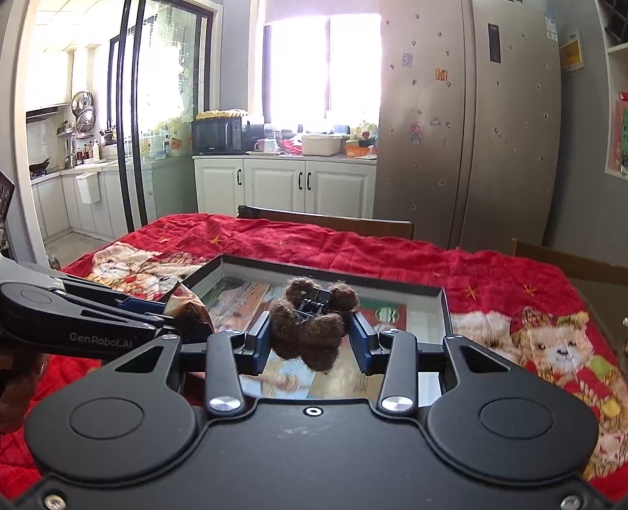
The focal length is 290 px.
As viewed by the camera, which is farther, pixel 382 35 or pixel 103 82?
pixel 103 82

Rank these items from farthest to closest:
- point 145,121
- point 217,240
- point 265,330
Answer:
1. point 145,121
2. point 217,240
3. point 265,330

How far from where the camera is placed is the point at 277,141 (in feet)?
6.363

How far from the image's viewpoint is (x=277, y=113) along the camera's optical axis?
2163mm

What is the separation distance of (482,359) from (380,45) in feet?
4.602

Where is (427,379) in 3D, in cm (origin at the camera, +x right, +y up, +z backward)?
(10.9, -12.1, -25.0)

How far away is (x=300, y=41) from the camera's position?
6.123ft

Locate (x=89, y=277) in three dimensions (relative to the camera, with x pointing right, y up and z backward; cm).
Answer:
(-39.8, -4.3, -40.9)

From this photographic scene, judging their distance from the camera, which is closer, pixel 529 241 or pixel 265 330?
pixel 265 330

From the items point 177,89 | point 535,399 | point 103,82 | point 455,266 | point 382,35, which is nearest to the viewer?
point 535,399

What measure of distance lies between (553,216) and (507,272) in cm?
111.9

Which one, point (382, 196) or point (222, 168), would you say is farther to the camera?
point (222, 168)

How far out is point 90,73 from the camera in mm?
2408

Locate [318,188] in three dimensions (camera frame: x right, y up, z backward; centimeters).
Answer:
(2.6, 41.8, -180.3)

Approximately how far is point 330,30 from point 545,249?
2.120m

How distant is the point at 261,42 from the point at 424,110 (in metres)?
1.659

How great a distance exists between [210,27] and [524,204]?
259.9cm

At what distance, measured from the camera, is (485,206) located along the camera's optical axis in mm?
1195

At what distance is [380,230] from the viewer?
65.6 cm

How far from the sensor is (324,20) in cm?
172.2

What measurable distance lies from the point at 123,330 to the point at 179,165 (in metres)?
2.267

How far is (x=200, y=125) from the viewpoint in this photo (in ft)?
6.248

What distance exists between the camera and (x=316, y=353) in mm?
126
